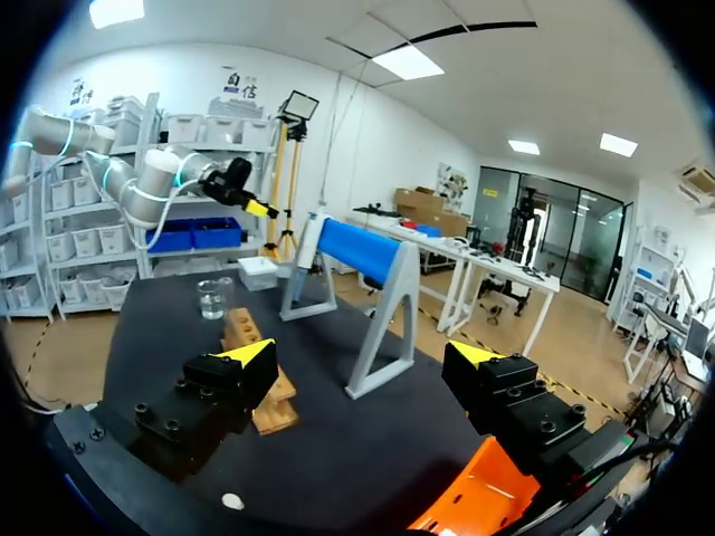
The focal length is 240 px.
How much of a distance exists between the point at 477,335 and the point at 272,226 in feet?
6.872

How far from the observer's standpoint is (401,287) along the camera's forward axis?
0.344m

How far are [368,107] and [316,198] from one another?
1494 millimetres

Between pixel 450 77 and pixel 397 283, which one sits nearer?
pixel 397 283

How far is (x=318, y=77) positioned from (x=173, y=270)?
2.626 m

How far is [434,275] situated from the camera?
3452mm

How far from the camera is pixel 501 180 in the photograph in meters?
4.950

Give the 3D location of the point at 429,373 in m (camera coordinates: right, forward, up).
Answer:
(0.141, 0.439, -0.237)

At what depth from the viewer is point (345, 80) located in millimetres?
2399

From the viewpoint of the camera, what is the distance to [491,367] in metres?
0.076

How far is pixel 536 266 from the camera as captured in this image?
4.389m

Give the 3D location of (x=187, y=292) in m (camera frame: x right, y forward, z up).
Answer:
(-0.546, 0.582, -0.098)

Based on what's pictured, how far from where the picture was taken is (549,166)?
386.4 cm

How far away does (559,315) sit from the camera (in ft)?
7.930

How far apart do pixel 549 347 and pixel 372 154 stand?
324.8 centimetres

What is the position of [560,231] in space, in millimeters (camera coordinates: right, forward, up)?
(4449, 3883, 648)

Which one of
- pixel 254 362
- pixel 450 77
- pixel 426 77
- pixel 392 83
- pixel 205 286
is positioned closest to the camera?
pixel 254 362

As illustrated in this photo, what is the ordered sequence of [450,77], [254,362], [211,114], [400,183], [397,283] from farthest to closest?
[400,183] → [450,77] → [211,114] → [397,283] → [254,362]

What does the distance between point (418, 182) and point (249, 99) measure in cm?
297.2

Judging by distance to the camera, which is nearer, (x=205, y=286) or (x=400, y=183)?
(x=205, y=286)

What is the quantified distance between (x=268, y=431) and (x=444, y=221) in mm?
3322

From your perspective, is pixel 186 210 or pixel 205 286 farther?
pixel 186 210

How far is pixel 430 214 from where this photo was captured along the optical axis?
10.557ft
